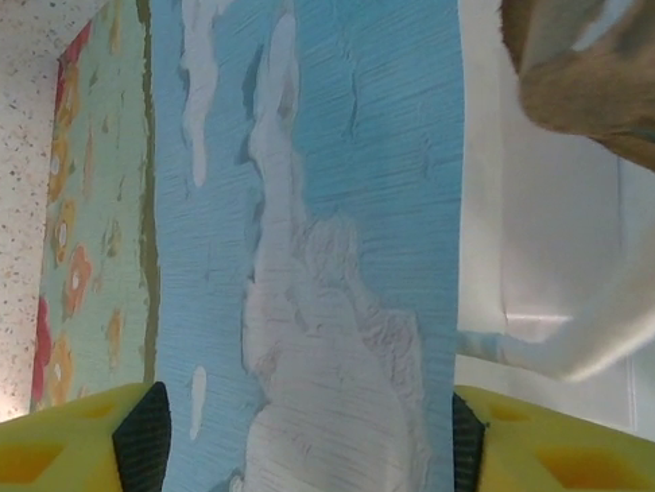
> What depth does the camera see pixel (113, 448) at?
Roughly 68 millimetres.
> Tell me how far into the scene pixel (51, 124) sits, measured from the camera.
The camera is 290 millimetres from pixel (51, 124).
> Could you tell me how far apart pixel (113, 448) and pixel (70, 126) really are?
Roughly 239 millimetres in a straight line.
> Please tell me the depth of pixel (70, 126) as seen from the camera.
I'd estimate 263 millimetres.
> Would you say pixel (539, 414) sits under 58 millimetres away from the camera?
No.
